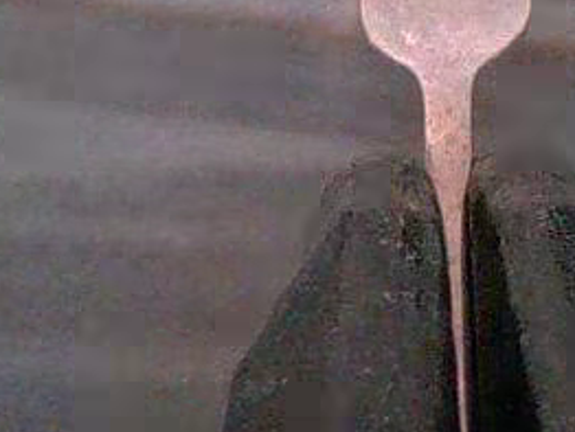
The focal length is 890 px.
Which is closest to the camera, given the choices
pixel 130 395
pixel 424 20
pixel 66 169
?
pixel 424 20

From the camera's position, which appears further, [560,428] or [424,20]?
[424,20]

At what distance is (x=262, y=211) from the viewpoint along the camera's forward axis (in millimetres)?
181

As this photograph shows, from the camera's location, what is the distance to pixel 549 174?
8.4 cm

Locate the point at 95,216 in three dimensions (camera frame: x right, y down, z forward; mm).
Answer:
(-37, 0, 176)

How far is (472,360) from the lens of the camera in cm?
8.0

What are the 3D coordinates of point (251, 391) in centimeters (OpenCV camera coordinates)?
(-0.3, 1.3, 6.8)

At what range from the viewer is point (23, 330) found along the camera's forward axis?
157 millimetres

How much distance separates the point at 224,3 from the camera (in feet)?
0.743

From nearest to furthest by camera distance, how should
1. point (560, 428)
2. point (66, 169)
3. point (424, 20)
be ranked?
point (560, 428) < point (424, 20) < point (66, 169)

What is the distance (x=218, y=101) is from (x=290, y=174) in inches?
1.04

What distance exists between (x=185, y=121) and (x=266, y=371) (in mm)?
133

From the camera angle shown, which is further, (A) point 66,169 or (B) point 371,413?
(A) point 66,169

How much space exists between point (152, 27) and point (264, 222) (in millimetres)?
66

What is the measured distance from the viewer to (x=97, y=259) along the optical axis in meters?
0.169

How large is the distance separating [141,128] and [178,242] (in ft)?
0.105

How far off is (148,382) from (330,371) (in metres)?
0.093

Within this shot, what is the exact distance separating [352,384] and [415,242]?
0.016 metres

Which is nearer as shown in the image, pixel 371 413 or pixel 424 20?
pixel 371 413

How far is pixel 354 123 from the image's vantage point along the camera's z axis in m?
0.203

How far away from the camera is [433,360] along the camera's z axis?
0.218ft

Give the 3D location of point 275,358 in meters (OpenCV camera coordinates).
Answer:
(-0.001, 0.011, 0.069)

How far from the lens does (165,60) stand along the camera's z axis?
0.208 meters
